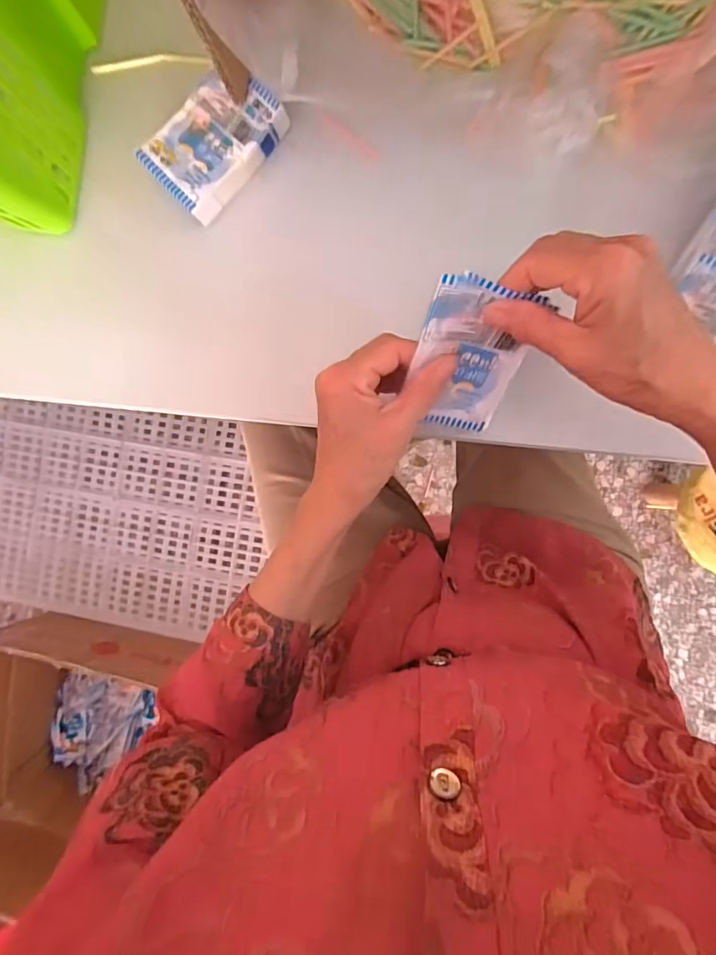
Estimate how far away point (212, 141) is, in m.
0.369
